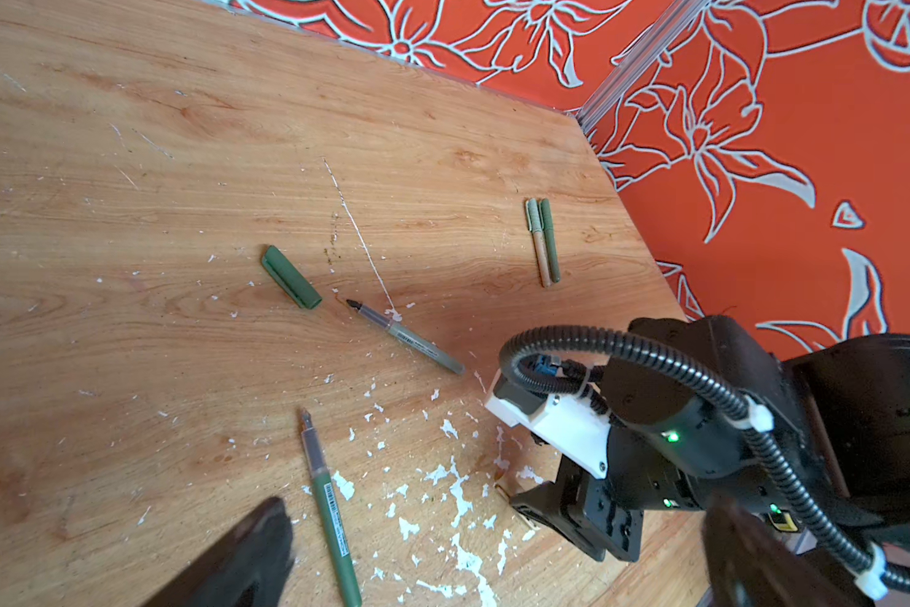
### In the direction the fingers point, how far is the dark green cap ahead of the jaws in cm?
24 centimeters.

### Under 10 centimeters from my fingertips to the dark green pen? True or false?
False.

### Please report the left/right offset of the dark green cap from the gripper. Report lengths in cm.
Left: 16 centimeters.

